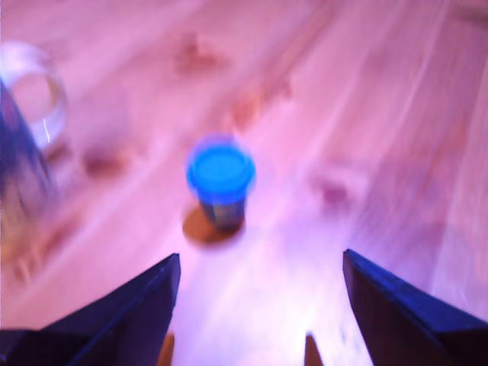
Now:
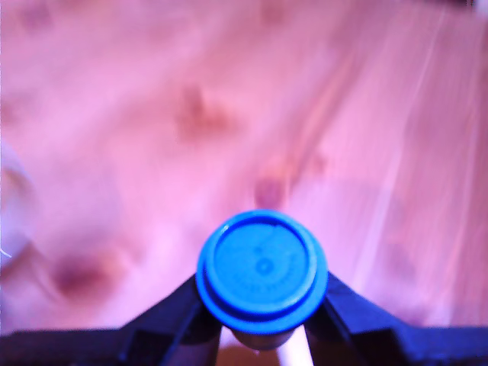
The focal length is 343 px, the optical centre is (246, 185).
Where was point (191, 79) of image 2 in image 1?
[189, 27]
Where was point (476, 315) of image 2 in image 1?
[391, 189]
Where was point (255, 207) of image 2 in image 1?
[232, 121]
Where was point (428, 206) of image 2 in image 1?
[371, 118]
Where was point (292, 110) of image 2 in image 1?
[271, 49]
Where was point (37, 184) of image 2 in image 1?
[69, 104]
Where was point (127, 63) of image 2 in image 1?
[137, 16]
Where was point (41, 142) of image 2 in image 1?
[71, 76]
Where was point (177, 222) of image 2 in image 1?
[171, 128]
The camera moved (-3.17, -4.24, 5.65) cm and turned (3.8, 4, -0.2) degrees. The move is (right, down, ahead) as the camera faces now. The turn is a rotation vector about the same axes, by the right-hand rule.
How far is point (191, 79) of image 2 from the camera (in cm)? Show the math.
Match in image 1: (189, 27)
Lens distortion: small
Without the rotation = (189, 27) rotated by (-3.8, -4, 0.2) degrees = (167, 52)
Disparity in y = 52 - 79 = -27 px
Pixels from centre = 52 - 185 = -133 px
Depth = (focal length * move down - pixels from centre * move ahead) / disparity = (343 * (-4.24) - (-133) * 5.65) / (-27) = (-1454.32 - (-751.45)) / (-27) = -702.87 / (-27) = 26.0 cm
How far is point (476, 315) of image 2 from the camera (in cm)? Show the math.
Match in image 1: (391, 189)
Lens distortion: small
Without the rotation = (391, 189) rotated by (-3.8, -4, 0.2) degrees = (364, 212)
Disparity in x = 364 - 476 = -112 px
Pixels from centre = 364 - 246 = 118 px
Depth = (focal length * move right - pixels from centre * move ahead) / disparity = (343 * (-3.17) - 118 * 5.65) / (-112) = (-1087.31 - 666.7) / (-112) = -1754.01 / (-112) = 15.7 cm
